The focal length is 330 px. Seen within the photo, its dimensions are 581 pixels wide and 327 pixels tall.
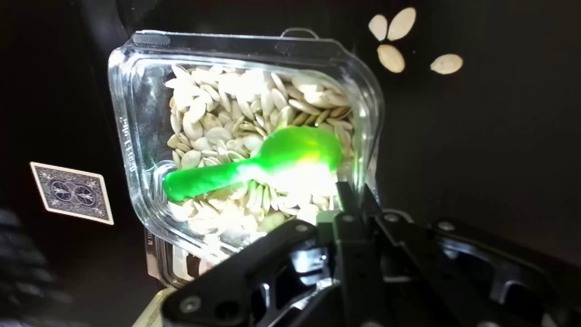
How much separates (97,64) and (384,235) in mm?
283

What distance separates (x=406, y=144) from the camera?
257mm

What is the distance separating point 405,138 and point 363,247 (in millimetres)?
173

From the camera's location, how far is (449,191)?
268mm

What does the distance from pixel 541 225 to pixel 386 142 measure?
141 millimetres

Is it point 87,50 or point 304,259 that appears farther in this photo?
point 87,50

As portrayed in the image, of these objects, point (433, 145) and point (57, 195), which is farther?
point (57, 195)

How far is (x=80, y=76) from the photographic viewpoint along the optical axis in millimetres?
296

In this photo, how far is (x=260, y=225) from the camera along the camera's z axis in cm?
21.4

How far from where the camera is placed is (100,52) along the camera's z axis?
280 millimetres

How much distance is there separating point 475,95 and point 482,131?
2.8 centimetres

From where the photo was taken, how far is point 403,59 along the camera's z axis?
23.0cm

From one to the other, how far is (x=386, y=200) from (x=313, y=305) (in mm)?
210

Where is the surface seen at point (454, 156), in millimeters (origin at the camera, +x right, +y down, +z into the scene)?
(124, -7, 253)

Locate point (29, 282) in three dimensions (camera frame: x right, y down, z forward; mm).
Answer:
(-369, 164, 469)

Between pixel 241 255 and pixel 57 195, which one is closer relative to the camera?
pixel 241 255

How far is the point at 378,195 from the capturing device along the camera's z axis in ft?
0.930

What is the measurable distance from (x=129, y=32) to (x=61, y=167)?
7.02 inches

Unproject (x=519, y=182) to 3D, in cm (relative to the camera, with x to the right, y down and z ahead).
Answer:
(17.2, 1.3, 25.2)

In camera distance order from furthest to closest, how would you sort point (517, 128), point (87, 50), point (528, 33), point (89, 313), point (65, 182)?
point (89, 313) > point (65, 182) > point (87, 50) > point (517, 128) > point (528, 33)

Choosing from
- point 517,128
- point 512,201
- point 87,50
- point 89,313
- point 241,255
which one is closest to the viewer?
point 241,255

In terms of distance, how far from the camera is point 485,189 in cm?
26.0

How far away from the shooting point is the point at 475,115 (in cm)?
23.6
